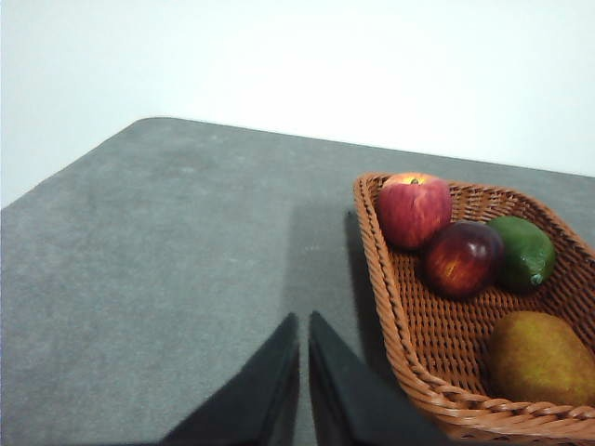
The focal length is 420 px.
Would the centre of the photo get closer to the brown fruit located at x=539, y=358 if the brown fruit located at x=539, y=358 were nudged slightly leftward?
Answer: yes
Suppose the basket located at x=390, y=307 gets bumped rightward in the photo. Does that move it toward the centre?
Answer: no
